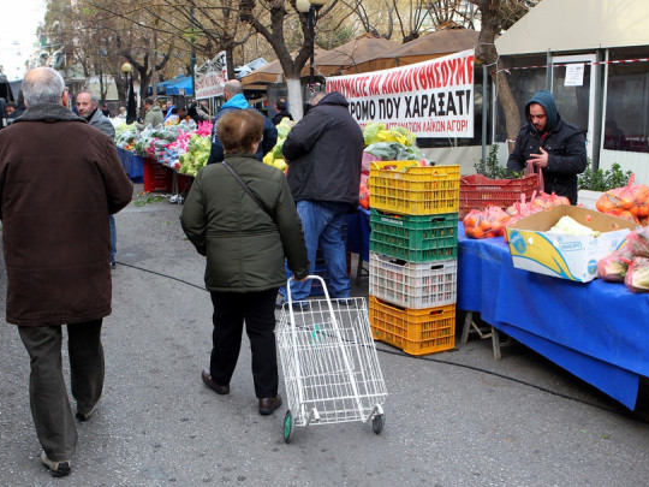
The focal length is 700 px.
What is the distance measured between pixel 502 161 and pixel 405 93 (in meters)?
3.10

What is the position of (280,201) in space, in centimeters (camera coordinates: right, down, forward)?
(-25, -24, 393)

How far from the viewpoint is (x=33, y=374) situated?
3.50 meters

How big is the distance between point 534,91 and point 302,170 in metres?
7.95

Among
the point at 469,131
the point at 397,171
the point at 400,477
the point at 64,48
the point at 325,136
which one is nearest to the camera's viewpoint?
the point at 400,477

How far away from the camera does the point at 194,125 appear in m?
15.4

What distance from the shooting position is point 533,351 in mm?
5341

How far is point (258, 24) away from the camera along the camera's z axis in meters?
14.7

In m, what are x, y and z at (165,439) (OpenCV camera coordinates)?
(-0.91, 1.11, 3.99)

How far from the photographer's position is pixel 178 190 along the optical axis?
1450 cm

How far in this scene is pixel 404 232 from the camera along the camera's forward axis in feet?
16.8

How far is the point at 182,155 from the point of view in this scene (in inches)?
491

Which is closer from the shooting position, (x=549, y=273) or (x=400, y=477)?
(x=400, y=477)

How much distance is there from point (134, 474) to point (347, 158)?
3.41 m

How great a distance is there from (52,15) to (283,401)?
52.2 metres

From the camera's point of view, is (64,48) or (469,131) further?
(64,48)

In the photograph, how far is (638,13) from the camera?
32.2 feet

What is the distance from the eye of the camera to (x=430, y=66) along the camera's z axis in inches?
408

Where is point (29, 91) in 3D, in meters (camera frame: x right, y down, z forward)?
(-1.49, -0.77, 3.54)

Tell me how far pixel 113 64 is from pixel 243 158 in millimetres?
42688

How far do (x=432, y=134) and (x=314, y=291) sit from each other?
439 cm

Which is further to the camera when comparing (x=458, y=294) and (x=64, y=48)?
(x=64, y=48)

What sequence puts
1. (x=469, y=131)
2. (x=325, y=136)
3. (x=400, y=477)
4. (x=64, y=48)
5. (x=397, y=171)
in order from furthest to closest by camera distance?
1. (x=64, y=48)
2. (x=469, y=131)
3. (x=325, y=136)
4. (x=397, y=171)
5. (x=400, y=477)
